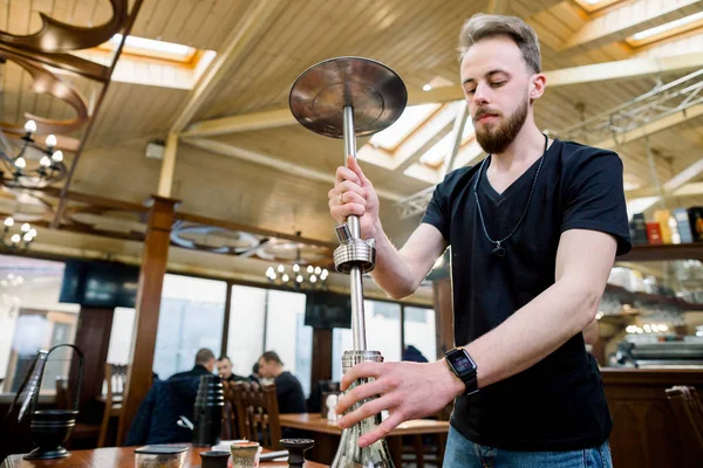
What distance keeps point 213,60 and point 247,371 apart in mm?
6956

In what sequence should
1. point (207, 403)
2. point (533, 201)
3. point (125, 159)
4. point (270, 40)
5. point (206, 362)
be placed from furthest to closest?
point (125, 159)
point (206, 362)
point (270, 40)
point (207, 403)
point (533, 201)

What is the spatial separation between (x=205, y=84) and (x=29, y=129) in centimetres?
162

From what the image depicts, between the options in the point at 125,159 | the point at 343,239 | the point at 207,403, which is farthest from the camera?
the point at 125,159

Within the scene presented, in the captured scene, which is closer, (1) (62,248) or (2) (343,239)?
(2) (343,239)

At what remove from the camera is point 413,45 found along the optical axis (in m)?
4.91

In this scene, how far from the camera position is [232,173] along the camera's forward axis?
705cm

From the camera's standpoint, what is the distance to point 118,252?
28.1 feet

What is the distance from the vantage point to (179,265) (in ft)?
29.7

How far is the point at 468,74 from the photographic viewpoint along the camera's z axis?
3.00ft

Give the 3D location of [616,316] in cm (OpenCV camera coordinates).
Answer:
(800, 249, 1442)

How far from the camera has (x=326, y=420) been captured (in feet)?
12.3

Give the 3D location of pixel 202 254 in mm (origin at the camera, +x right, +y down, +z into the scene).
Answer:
(-2901, 398, 9289)

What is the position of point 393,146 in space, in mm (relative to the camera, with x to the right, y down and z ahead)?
(662, -1390, 7617)

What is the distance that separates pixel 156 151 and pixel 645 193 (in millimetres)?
7388

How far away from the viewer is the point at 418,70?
18.4 feet

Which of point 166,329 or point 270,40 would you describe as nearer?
point 270,40

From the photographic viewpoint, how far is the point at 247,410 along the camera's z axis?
2842 mm

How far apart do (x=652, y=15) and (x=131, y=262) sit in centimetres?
833

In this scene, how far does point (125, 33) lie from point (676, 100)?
629 cm

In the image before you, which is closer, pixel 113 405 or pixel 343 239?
pixel 343 239

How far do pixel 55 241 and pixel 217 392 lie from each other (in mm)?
7380

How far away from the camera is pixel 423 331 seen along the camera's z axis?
13297 millimetres
